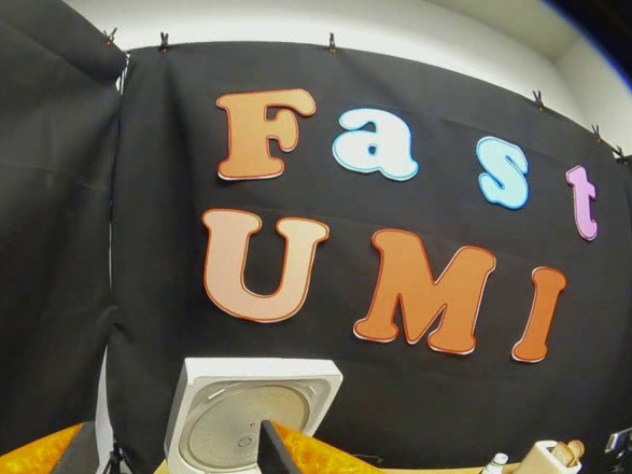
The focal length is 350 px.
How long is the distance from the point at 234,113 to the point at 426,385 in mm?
962

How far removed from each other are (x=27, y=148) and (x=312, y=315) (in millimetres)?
778

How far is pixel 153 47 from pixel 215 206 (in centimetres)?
67.4

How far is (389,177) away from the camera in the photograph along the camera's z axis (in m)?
0.879

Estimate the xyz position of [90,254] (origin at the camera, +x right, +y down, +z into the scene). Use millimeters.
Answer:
(-553, 38, 721)

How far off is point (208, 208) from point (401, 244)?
0.500 m

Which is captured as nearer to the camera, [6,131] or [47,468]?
[47,468]

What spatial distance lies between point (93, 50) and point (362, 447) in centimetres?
145.6

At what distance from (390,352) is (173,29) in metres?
1.307

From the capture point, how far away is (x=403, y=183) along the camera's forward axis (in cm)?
87.7

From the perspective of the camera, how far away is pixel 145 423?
0.801m

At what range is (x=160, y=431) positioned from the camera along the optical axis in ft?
2.683

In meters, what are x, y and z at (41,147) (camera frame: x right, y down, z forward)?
(-0.536, -0.246, 0.529)

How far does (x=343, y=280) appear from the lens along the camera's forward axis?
0.844 metres

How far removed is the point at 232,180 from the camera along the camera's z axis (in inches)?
34.13

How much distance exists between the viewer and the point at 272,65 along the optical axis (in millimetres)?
911

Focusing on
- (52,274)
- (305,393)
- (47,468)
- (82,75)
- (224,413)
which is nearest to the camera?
(47,468)

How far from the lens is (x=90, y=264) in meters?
0.725

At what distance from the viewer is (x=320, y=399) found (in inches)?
16.35

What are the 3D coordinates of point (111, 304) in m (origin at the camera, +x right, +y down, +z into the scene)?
(-0.563, 0.208, 0.814)

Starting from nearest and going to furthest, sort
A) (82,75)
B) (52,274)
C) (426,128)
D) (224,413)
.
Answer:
(224,413), (52,274), (82,75), (426,128)

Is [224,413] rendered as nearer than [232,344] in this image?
Yes

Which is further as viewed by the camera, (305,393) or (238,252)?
(238,252)
